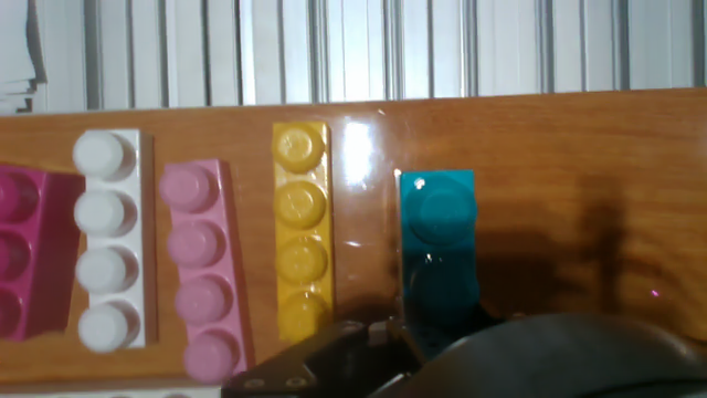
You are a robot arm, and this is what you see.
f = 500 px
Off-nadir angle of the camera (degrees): 2
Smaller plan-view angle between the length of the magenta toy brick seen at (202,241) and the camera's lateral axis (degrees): 83
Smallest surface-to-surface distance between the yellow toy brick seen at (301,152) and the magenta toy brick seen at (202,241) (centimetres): 2.1
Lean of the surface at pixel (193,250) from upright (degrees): 88
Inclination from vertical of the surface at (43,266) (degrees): 4
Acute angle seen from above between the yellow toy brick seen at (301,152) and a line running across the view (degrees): 89
